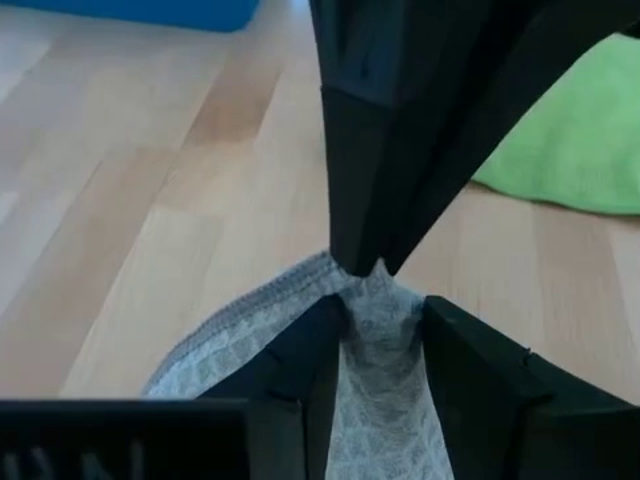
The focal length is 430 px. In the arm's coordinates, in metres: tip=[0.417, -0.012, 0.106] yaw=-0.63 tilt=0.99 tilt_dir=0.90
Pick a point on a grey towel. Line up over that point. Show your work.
Grey towel: at (387, 446)
Where the gripper would land: (382, 319)
Offset right in the picture ≈ 0.004 m
Offset up in the picture ≈ -0.023 m
Picture right, in the arm's axes = (cos(yaw), sin(yaw)) = (cos(-0.63), sin(-0.63)) = (0.808, -0.589)
Picture up, in the arm's axes = (-sin(yaw), cos(yaw)) = (0.589, 0.808)
Move = offset right × picture right + offset up × picture up = 0.004 × (0.808, -0.589) + (-0.023) × (0.589, 0.808) = (-0.010, -0.021) m
New position = tip + move = (0.417, -0.012) + (-0.010, -0.021) = (0.407, -0.033) m
Length of the move = √((-0.010)² + (-0.021)²) = 0.023 m
Lined up already (within 0.02 m)? 0.023 ≥ 0.02, so no
